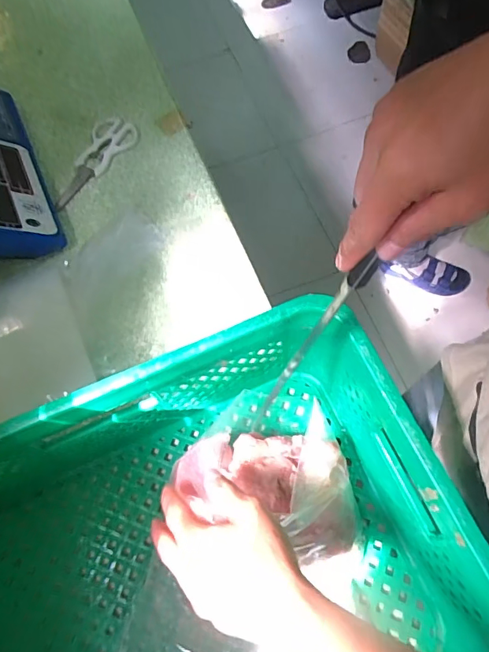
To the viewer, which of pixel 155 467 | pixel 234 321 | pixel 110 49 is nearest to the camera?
pixel 155 467

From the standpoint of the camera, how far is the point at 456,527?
341 millimetres

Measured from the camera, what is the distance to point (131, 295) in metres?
0.61

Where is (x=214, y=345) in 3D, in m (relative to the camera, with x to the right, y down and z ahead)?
(-0.027, 0.018, 0.405)

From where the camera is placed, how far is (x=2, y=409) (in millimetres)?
554

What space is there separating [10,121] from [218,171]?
100.7cm

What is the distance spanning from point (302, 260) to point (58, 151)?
1.06 meters

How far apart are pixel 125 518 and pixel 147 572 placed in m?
0.06

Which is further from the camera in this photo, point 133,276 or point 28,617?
point 133,276

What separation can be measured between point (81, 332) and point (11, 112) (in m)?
0.42

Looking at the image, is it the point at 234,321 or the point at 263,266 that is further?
the point at 263,266

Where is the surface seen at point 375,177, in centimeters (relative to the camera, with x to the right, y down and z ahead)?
(7.4, -8.4, 25.4)

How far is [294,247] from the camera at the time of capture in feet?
5.41

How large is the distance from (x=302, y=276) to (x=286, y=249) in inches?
4.53

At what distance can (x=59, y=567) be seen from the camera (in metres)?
0.49

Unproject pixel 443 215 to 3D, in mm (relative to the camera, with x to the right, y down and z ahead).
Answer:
(113, -63, 257)

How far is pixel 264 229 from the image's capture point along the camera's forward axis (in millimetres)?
1645

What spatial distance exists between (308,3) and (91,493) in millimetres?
2275

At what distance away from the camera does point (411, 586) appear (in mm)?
460

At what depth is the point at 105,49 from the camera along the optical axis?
31.24 inches

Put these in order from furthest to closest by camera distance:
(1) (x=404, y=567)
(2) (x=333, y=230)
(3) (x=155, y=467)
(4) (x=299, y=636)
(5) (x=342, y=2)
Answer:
(5) (x=342, y=2)
(2) (x=333, y=230)
(3) (x=155, y=467)
(1) (x=404, y=567)
(4) (x=299, y=636)

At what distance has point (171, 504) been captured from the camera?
381mm

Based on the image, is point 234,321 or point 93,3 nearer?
point 234,321
